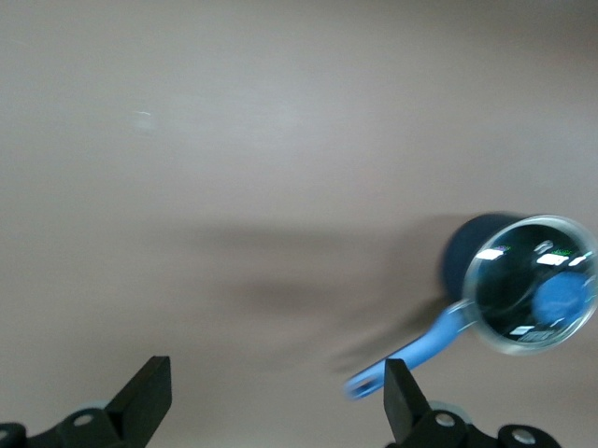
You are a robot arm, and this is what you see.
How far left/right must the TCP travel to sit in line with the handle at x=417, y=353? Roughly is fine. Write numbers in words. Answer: Fifteen centimetres to the right.
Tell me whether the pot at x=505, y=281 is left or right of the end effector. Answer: Right.
